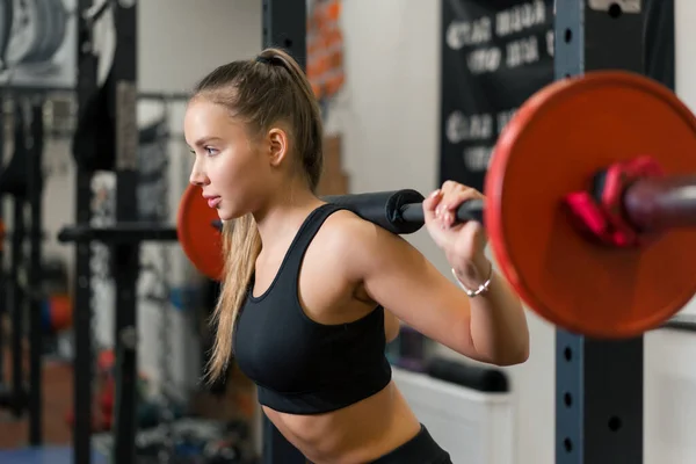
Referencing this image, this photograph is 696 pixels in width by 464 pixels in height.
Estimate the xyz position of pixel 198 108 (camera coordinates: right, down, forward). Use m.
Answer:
(-0.25, -0.20, 1.45)

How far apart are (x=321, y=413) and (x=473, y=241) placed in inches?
21.7

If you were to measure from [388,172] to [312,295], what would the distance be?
2325mm

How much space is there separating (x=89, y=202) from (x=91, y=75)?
586 mm

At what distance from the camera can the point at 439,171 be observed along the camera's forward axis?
3242 millimetres

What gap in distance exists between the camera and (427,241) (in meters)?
3.30

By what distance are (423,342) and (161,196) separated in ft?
7.13

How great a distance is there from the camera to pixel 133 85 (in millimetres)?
2977

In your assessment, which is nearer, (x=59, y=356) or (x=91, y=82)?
(x=91, y=82)

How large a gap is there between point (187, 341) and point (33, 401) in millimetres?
975

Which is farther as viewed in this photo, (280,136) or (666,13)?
(666,13)

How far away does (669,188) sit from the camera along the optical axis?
84 cm

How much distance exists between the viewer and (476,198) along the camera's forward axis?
3.42 ft

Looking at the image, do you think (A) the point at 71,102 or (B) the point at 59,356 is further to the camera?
(B) the point at 59,356

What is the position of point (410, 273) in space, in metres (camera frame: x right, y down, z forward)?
(0.09, 0.06, 1.31)

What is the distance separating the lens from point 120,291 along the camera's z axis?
3.03 meters

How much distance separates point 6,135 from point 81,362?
5.15m

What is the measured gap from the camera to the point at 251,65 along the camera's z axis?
4.92 ft

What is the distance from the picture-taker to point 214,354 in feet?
5.60

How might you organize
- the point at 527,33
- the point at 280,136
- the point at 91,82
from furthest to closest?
the point at 91,82
the point at 527,33
the point at 280,136

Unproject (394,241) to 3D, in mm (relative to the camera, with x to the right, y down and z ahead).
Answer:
(71, 15, 1344)

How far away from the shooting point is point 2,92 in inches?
207

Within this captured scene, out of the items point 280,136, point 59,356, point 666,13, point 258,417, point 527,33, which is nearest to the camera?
point 280,136
